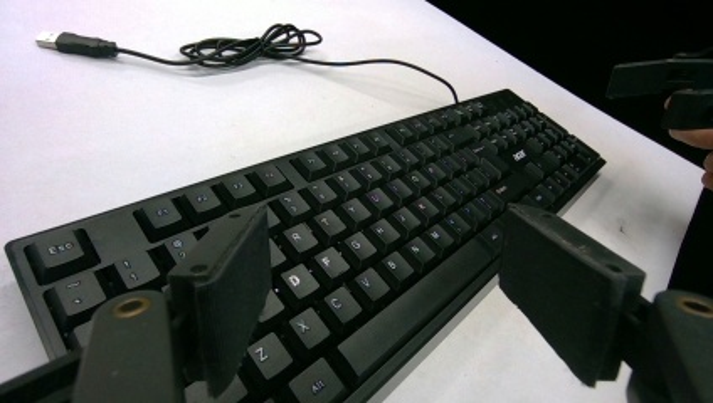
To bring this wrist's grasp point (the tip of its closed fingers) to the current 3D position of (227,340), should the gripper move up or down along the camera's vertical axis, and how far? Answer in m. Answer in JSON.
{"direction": "down", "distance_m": 0.020}

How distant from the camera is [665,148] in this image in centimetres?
48.7

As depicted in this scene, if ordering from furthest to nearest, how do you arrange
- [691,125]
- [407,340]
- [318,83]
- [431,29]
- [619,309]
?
[431,29]
[318,83]
[691,125]
[407,340]
[619,309]

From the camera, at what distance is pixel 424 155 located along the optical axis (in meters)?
0.256

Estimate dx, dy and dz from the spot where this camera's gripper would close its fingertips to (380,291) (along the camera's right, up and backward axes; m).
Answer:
(0.002, -0.034, -0.057)

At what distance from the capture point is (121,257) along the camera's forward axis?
14.5 cm

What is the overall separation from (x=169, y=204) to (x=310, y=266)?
0.071 m

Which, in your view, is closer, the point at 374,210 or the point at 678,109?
the point at 374,210

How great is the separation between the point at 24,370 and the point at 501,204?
25.4 centimetres

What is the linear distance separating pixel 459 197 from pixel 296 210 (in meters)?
0.111

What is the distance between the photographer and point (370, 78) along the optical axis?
0.363 m

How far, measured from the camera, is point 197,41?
0.314 meters

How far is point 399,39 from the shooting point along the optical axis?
45.7 centimetres

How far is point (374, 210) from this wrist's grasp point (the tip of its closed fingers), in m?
0.093

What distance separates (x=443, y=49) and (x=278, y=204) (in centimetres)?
38.7

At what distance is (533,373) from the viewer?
0.619ft

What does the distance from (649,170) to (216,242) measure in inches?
19.88

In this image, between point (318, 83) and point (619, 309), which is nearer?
point (619, 309)

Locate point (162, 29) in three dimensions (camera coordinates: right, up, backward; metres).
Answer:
(-0.167, 0.148, -0.311)

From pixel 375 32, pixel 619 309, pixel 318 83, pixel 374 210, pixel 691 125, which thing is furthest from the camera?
pixel 375 32

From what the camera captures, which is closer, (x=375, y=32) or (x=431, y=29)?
(x=375, y=32)

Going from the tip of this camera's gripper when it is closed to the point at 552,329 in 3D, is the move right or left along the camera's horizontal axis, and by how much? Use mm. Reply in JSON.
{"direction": "right", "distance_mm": 34}

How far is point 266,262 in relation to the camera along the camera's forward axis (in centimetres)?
10.0

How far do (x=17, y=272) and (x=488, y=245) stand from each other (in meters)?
0.219

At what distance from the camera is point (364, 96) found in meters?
0.335

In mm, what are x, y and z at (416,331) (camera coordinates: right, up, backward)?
(27, -59, -167)

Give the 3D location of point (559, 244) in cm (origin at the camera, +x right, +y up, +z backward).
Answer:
(4.3, -0.9, -7.8)
